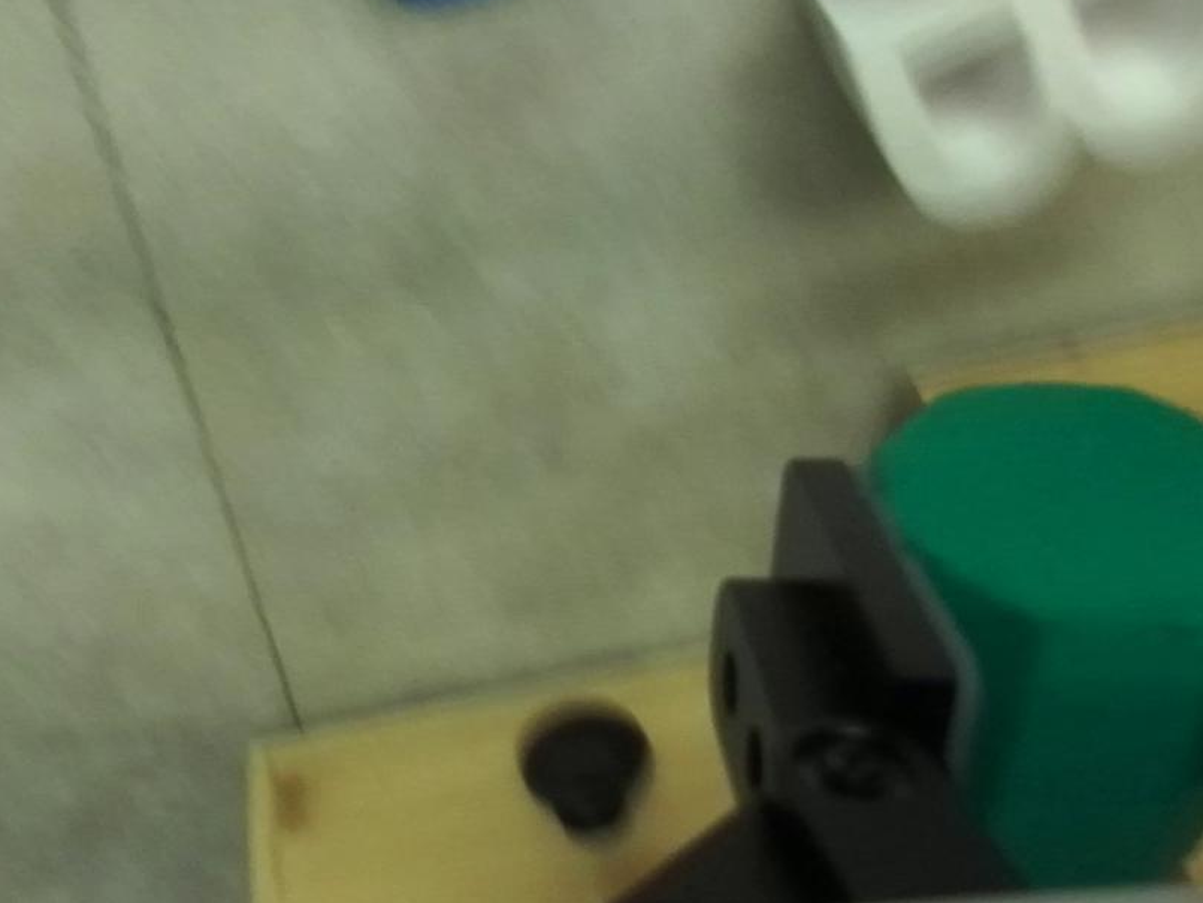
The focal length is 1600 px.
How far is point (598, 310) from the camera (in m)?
0.341
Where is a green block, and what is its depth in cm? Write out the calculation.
Pixel: (1105, 522)
Edges: (1055, 385), (1198, 840)
Size in pixels = sqrt((1198 - 1055)^2 + (840 - 385)^2) = 477 px
True size: about 4.8 cm
Distance from the camera = focal length * true size / size in pixels = 1600 * 4.8 / 477 = 16.1 cm
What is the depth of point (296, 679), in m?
0.413
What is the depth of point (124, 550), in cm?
37.5
